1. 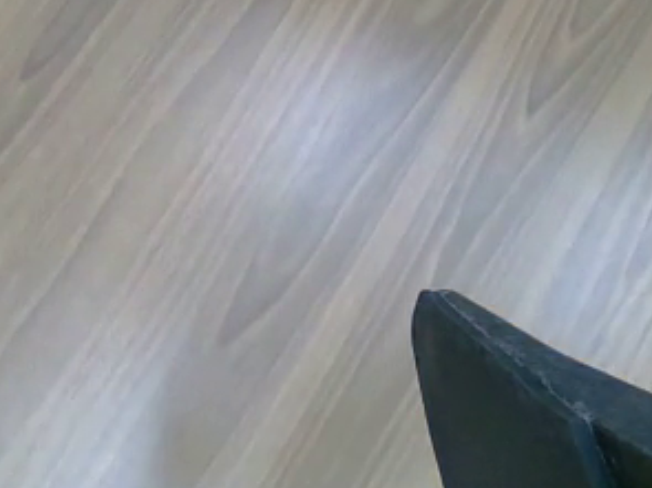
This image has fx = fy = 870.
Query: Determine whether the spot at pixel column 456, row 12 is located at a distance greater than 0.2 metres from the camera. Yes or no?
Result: yes
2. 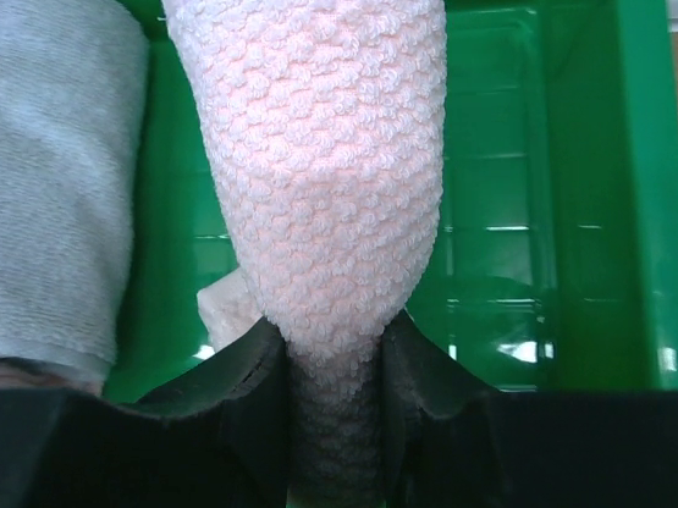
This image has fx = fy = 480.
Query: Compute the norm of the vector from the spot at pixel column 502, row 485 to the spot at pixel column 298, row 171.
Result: roughly 0.073 metres
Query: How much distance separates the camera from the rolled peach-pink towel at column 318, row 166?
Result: roughly 0.094 metres
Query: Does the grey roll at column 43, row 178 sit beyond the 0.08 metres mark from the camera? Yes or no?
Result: yes
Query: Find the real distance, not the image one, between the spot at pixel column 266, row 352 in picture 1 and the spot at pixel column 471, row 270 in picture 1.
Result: roughly 0.099 metres
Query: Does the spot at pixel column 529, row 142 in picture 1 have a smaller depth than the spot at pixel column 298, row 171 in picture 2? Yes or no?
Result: no
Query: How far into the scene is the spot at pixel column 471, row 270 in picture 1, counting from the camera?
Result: roughly 0.398 metres
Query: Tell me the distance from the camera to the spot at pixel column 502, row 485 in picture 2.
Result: roughly 0.031 metres
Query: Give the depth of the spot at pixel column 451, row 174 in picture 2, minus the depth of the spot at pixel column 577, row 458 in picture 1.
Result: 0.080 metres
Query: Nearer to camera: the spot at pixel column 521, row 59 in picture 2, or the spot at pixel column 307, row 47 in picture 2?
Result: the spot at pixel column 307, row 47 in picture 2
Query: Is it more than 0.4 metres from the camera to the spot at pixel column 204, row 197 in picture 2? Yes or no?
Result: no
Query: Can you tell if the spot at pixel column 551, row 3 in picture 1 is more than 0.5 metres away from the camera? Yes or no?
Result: no
